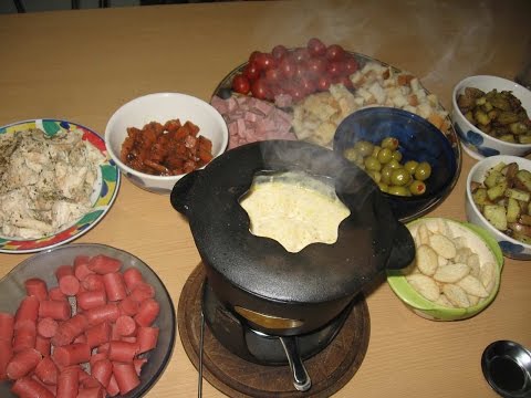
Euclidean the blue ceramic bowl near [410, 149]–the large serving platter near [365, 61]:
20.4 cm
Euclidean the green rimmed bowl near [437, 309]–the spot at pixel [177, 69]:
58.5 cm
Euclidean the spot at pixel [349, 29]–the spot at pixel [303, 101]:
30.5 cm
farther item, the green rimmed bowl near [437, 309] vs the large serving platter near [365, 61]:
The large serving platter
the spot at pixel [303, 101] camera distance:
87.4 cm
